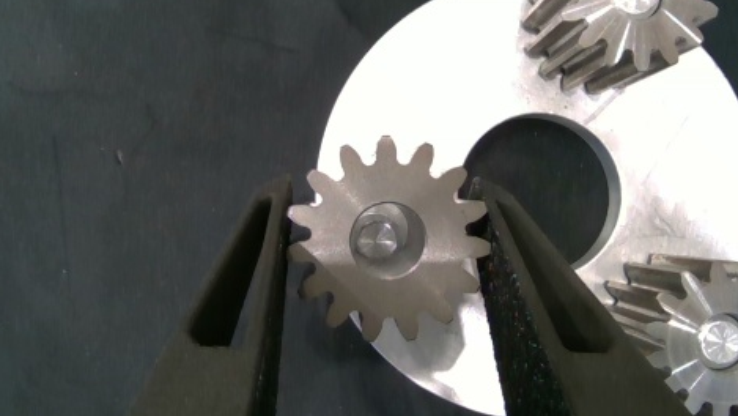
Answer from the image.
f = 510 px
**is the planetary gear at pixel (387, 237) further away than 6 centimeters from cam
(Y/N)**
Y

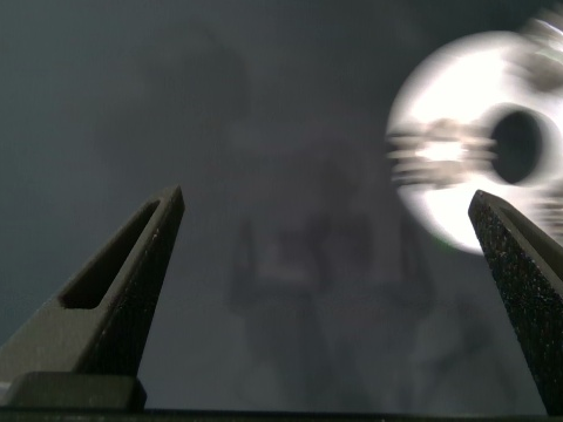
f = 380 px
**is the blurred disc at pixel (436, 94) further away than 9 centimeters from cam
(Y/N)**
Y

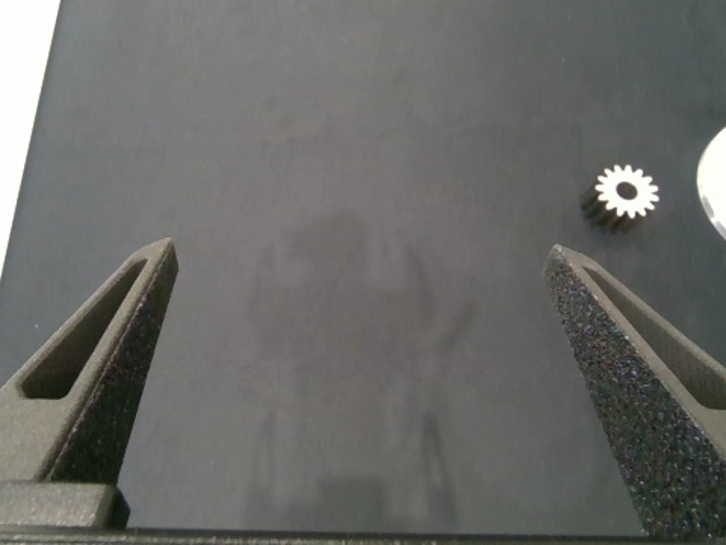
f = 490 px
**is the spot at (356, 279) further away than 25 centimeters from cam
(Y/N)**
Y

